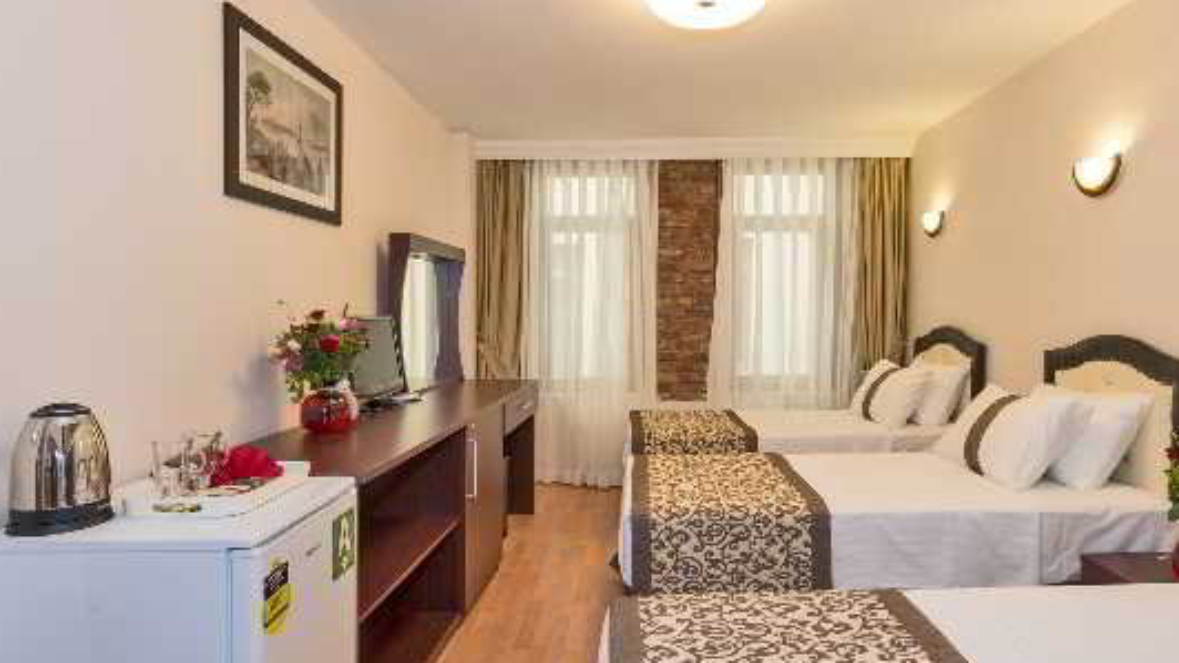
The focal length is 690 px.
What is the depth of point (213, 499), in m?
1.69
